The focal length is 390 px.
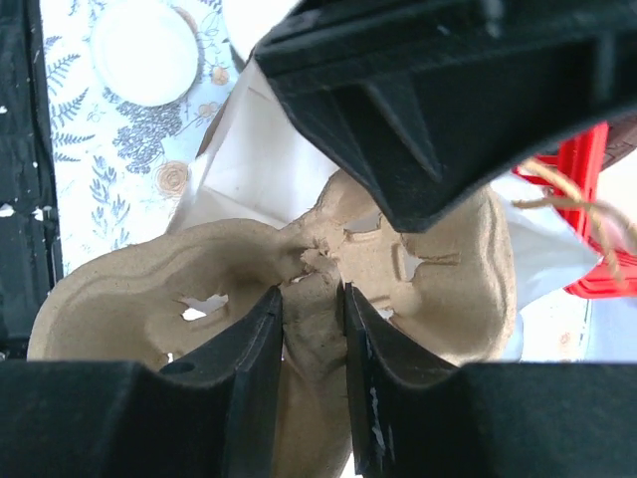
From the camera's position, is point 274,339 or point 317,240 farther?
point 317,240

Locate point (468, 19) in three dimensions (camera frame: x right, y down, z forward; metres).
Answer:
(0.024, -0.035, 0.061)

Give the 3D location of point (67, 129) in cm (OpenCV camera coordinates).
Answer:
(-23.8, -10.7, 36.5)

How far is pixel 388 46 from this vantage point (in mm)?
69

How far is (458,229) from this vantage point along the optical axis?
0.597ft

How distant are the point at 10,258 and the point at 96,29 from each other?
231 mm

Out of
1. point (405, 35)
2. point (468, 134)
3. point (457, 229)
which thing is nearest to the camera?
point (405, 35)

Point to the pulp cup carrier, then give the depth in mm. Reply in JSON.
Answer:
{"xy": [438, 279], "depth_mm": 192}

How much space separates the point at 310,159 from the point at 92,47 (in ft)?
0.787

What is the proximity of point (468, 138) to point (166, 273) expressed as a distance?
0.351 ft

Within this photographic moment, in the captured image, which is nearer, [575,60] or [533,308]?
[575,60]

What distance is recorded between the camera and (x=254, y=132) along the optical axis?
31.3cm

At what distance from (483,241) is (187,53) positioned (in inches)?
13.60

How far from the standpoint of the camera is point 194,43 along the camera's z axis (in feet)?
1.259

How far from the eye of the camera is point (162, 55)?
37.8cm

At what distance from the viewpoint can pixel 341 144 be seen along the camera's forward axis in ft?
0.349

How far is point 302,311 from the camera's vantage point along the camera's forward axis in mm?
133

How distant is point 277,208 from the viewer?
31.5cm
